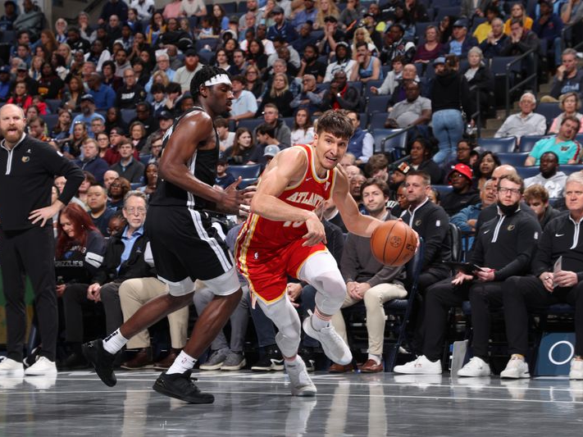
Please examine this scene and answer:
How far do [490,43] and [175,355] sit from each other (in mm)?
7641

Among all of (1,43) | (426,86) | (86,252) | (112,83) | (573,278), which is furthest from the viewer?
(1,43)

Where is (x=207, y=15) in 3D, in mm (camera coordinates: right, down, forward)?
(-1568, -3775, 18293)

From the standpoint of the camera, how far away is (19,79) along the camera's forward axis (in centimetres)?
1758

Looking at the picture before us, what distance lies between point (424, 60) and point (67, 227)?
6.96 m

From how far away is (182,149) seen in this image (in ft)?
18.0

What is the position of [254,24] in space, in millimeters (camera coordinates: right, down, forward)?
(-651, -3429, 17399)

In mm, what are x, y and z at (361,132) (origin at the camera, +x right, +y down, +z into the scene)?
(867, -1071, 12286)

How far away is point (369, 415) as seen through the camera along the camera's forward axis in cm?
501

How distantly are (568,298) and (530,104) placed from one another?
4.69 meters

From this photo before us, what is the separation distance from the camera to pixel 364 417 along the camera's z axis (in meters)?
4.91

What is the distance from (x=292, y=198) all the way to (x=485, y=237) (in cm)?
286

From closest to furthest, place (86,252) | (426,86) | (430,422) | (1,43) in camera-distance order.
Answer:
(430,422), (86,252), (426,86), (1,43)

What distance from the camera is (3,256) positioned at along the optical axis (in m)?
7.65

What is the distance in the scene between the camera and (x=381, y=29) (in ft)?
51.6

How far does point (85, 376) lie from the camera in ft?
25.5

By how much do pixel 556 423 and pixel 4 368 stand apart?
4583 mm

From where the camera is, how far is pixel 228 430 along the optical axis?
443 cm

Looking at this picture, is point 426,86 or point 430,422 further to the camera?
point 426,86

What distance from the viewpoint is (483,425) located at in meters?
4.63

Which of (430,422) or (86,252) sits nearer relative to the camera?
(430,422)

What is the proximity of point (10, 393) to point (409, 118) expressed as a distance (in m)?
7.72

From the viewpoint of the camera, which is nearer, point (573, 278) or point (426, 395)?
point (426, 395)
